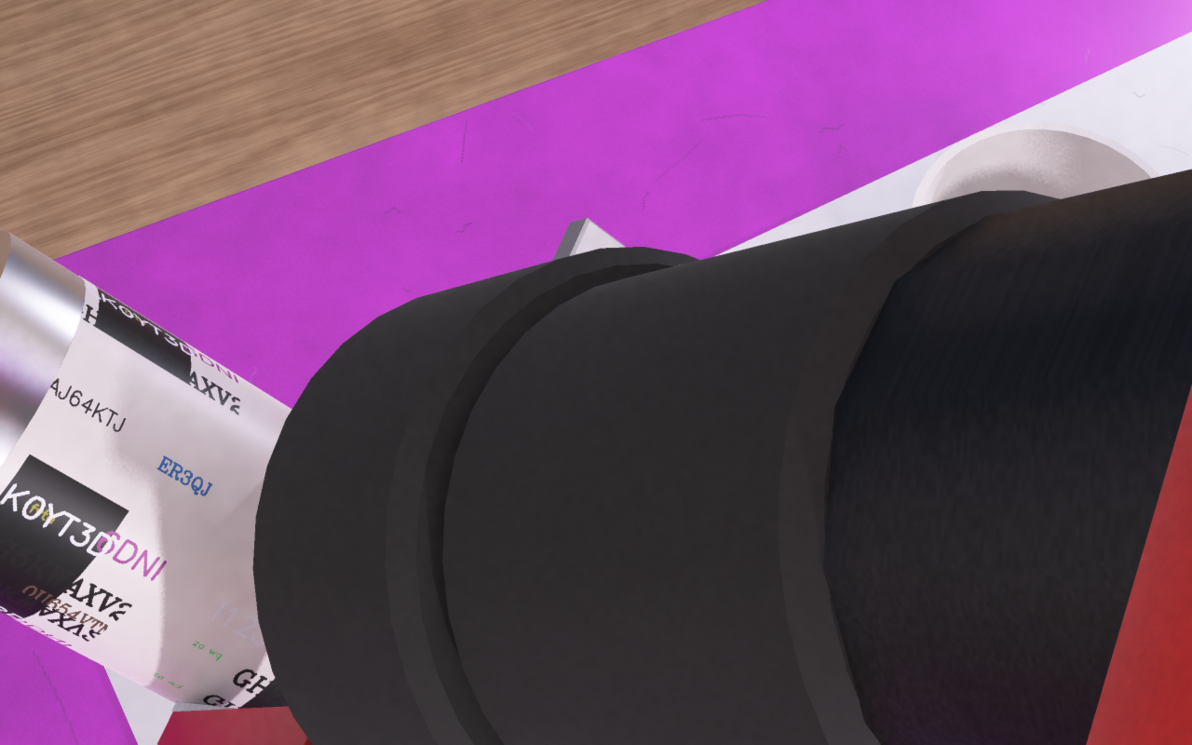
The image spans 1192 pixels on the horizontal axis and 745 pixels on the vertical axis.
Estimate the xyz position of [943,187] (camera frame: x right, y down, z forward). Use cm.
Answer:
(11.4, -6.1, 60.5)

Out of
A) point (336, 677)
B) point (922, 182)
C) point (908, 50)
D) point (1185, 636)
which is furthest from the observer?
point (908, 50)

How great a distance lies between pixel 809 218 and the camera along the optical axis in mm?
687

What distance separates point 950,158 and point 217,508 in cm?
34.3

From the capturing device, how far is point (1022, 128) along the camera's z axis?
0.602 meters

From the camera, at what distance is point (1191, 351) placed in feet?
0.468

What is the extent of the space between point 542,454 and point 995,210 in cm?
5.7

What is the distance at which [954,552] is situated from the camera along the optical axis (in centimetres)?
15.9

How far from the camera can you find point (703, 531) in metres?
0.183

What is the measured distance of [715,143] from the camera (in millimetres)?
704

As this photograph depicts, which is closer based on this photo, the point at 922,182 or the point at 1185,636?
the point at 1185,636

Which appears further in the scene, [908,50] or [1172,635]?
[908,50]

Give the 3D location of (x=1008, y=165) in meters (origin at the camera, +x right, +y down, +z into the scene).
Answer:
(0.137, -0.069, 0.614)

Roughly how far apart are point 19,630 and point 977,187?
1.154 feet

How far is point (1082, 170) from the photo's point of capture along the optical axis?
2.005ft

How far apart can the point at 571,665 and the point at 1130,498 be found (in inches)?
3.07

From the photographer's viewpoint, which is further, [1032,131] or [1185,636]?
[1032,131]

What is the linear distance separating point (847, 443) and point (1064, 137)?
45.8cm

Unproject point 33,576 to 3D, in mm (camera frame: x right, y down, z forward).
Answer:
(-95, 35, 313)

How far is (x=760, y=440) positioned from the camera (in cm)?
17.8

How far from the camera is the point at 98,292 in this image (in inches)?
12.84

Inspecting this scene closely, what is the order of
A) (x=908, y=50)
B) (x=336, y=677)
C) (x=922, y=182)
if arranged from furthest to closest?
(x=908, y=50), (x=922, y=182), (x=336, y=677)

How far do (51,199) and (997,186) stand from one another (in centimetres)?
128.2
